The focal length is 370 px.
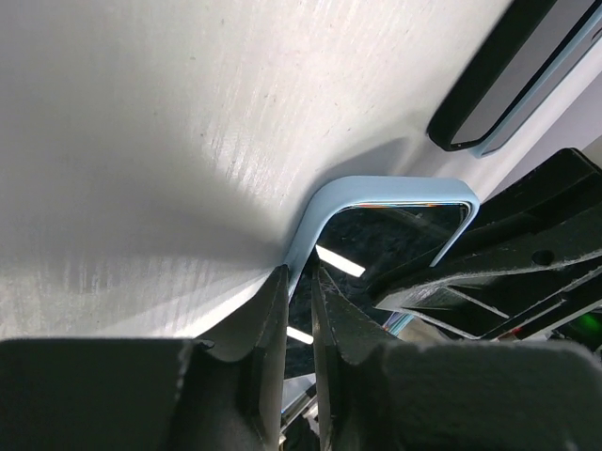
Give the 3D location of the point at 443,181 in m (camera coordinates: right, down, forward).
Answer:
(0.060, -0.022, 0.151)

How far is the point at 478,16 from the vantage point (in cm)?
12.1

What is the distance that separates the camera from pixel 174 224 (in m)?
0.087

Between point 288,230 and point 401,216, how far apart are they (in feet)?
0.149

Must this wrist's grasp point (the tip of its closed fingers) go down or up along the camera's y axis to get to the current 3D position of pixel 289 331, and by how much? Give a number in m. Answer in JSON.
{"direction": "down", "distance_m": 0.031}

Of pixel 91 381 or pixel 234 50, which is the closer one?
pixel 91 381

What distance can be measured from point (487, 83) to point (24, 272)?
0.165 meters

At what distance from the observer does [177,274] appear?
0.341 feet

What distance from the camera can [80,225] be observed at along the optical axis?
0.223 feet

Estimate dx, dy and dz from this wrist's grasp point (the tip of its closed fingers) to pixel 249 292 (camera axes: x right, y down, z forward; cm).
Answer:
(-1.8, 0.7, 0.3)

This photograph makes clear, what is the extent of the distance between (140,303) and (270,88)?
6.6cm

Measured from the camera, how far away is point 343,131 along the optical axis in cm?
11.1

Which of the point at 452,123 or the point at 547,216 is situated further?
the point at 547,216

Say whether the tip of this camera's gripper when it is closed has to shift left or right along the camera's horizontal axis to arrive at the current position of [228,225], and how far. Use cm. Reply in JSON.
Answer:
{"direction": "left", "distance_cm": 1.8}

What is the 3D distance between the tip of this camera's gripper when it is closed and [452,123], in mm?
96

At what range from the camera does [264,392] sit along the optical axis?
0.069 metres

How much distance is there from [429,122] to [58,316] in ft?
0.501

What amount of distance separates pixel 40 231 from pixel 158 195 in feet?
0.070

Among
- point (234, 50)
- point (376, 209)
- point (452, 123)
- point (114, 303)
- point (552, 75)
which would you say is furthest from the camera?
point (552, 75)

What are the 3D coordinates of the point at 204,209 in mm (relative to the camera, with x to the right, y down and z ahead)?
(-23, -6, 91)

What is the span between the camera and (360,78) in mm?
97

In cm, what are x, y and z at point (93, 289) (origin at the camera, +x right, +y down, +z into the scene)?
(-4.6, 1.3, 8.4)

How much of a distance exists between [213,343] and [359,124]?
7.9cm

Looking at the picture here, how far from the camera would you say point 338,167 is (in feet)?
0.418

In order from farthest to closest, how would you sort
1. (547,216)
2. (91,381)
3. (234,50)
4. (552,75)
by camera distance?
(552,75) > (547,216) > (234,50) > (91,381)

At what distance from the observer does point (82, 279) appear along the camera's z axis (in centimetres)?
7.9

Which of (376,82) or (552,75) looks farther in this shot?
(552,75)
